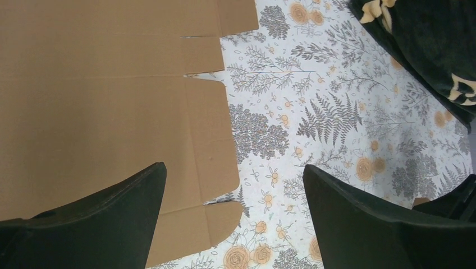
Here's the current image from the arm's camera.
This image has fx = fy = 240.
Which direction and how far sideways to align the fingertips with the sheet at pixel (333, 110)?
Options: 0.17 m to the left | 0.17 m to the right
0.17 m to the right
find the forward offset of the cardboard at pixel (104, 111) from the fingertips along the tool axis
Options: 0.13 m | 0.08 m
0.13 m
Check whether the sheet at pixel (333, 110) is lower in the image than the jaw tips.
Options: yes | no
no
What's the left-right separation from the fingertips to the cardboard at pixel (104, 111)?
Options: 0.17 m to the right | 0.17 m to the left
0.17 m to the left
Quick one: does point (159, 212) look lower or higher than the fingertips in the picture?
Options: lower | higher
lower
